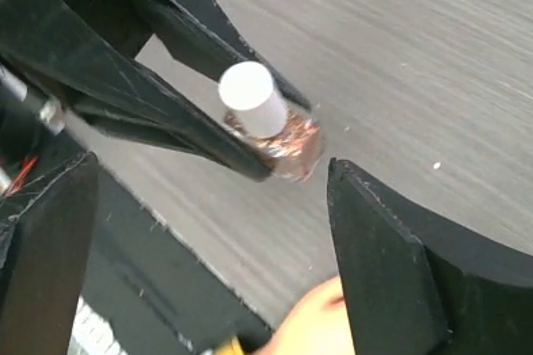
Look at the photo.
The camera's distance to the small copper polish bottle located at 273,126 comes out to 6.8 inches.
Edge to edge, the white cap located at 251,96 spans 0.6 inches.
